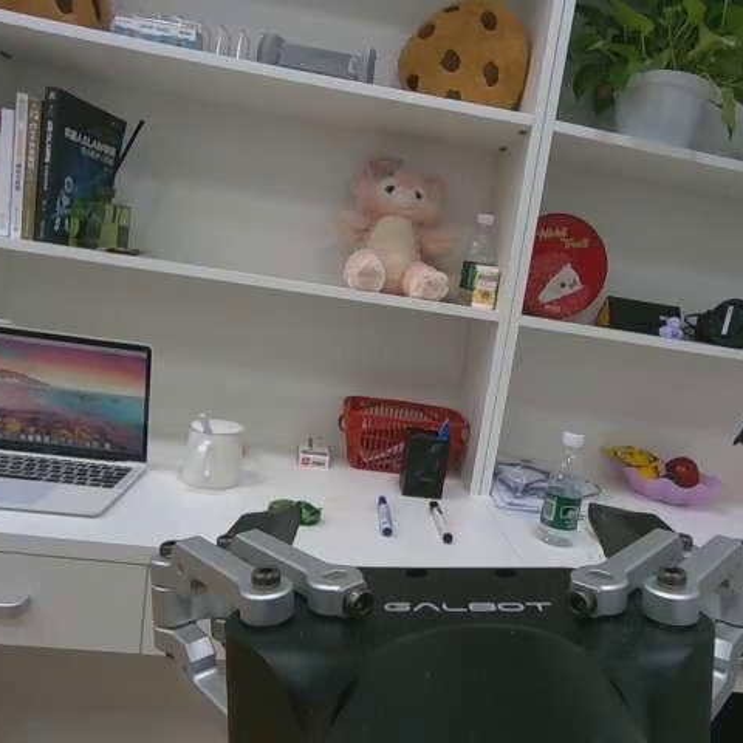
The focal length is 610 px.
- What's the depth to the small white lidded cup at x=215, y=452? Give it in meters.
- Around 0.953 meters
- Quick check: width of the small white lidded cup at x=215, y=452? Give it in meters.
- Around 0.086 meters
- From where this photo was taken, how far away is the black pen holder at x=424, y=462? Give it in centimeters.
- Around 107.1 centimeters
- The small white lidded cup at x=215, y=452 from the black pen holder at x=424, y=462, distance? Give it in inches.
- Around 13.9 inches
